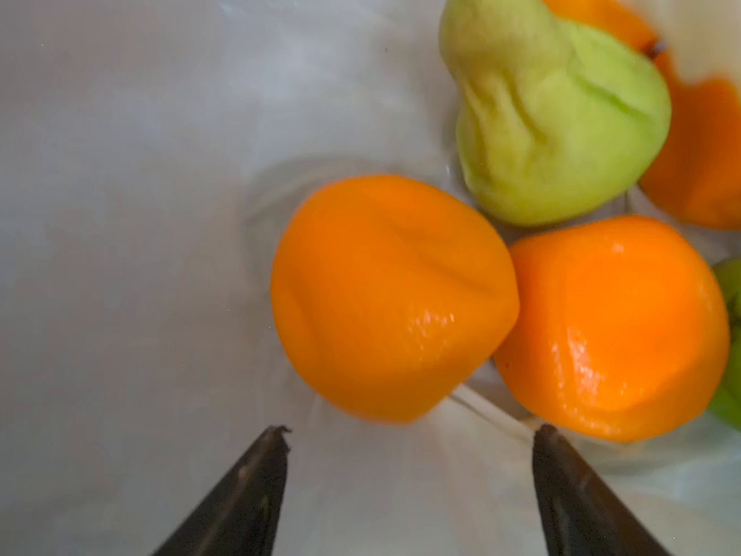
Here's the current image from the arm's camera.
Operator: Which image half, right or left, should the arm drop a lid in so it is on the other side from the part of the plastic bag seen at (63,197)?
Robot: right
Operator: If you had to nudge the pale green pear-shaped fruit seen at (543,103) into the gripper's reach, which direction, left or right, in the camera frame would you nudge it?
Robot: left
Operator: In the camera's view, would moving the gripper a little to the right bring it sideways nearer to the pale green pear-shaped fruit seen at (543,103)?
Robot: yes
Operator: Someone sharing the camera's viewpoint is told to glance toward the plastic bag seen at (63,197). With 12 o'clock straight ahead, should they glance nearer 9 o'clock or 3 o'clock?
Robot: 9 o'clock
